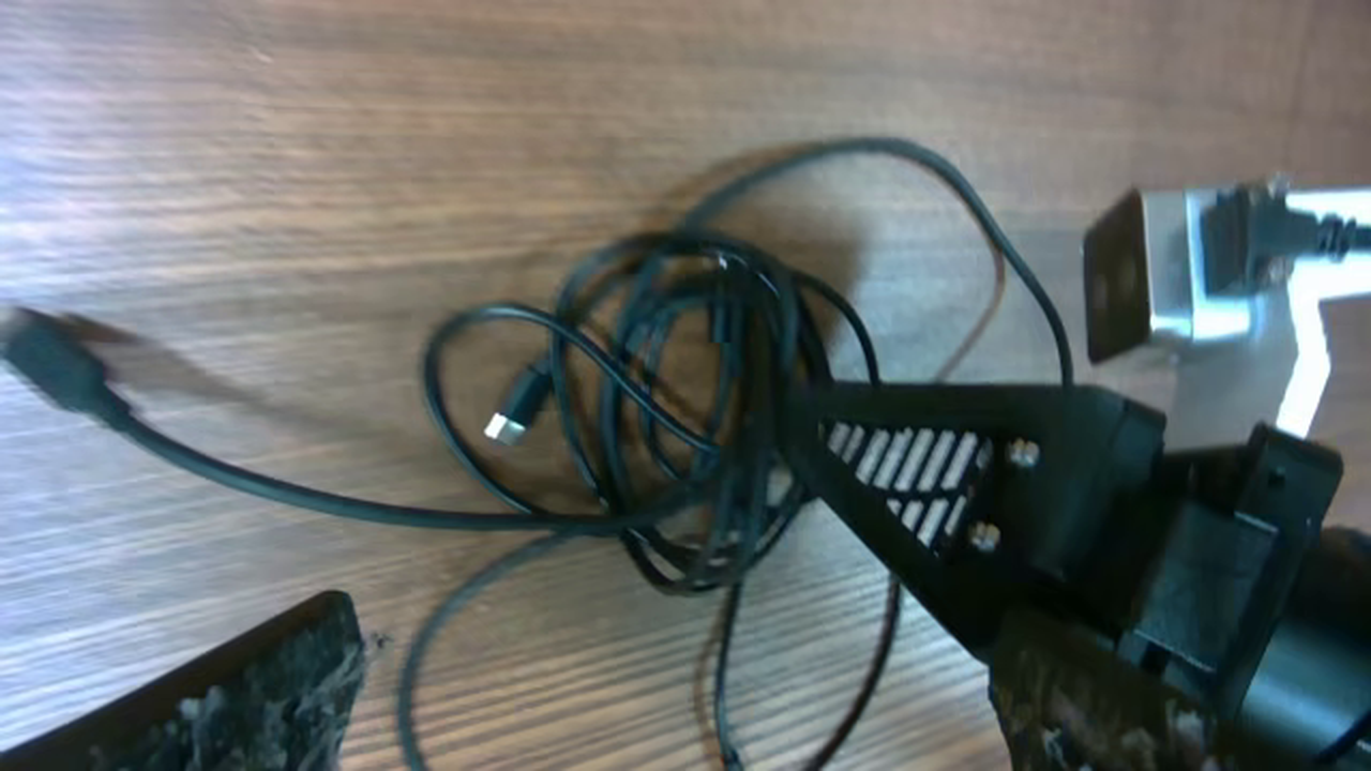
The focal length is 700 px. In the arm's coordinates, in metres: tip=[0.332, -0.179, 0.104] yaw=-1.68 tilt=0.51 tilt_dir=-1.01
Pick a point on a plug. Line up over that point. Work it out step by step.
Plug: pixel (530, 388)
Spot straight below the gripper: (518, 446)
Offset right in the image ≈ 0.003 m
Offset up in the image ≈ 0.017 m
Image right, in the arm's axes = (cos(yaw), sin(yaw)) = (cos(-1.68), sin(-1.68)) = (-0.109, -0.994)
Image up, in the arm's axes = (-sin(yaw), cos(yaw)) = (0.994, -0.109)
Move = offset right * image right + offset up * image up = 0.003 * (-0.109, -0.994) + 0.017 * (0.994, -0.109) = (0.017, -0.005) m
Target = tip + move = (0.332, -0.179) + (0.017, -0.005) = (0.349, -0.184) m
Distance to move = sqrt(0.017^2 + (-0.005)^2) = 0.018 m
Lined up before moving (within 0.02 m)? 0.018 < 0.02, so yes
